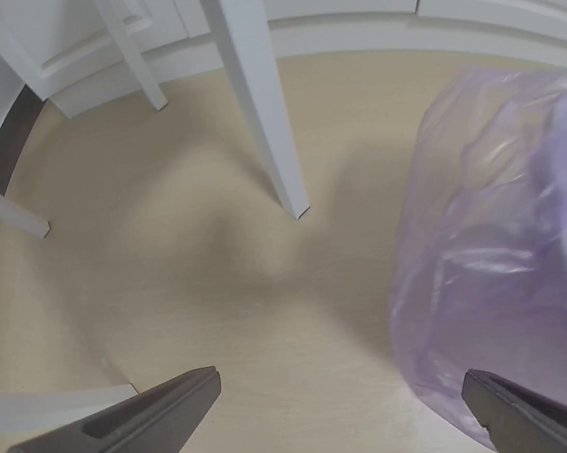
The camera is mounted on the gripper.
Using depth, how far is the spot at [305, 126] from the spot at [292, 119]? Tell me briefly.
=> Somewhere around 0.029m.
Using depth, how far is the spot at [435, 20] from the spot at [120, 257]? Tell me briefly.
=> Somewhere around 0.663m.
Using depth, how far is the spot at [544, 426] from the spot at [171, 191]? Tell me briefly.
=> Somewhere around 0.452m.
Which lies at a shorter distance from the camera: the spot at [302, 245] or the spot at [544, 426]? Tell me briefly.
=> the spot at [544, 426]
